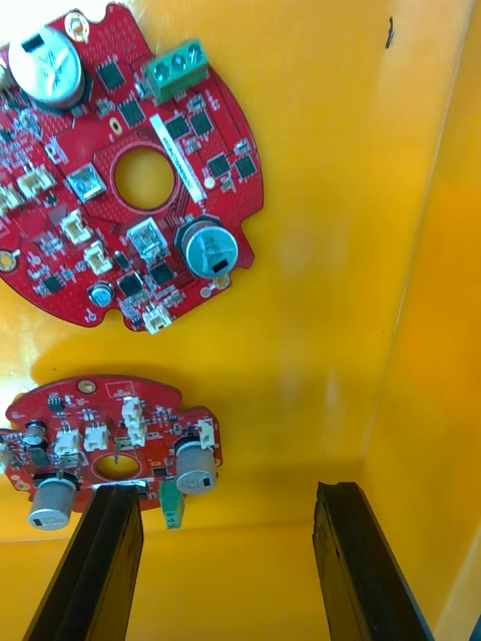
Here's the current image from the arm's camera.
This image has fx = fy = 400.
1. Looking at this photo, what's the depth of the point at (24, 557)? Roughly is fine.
It's 19 cm away.
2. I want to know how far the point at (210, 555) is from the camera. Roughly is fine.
Estimated at 19 cm.
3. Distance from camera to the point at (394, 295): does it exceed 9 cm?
Yes
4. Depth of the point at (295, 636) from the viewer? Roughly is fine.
About 17 cm from the camera.
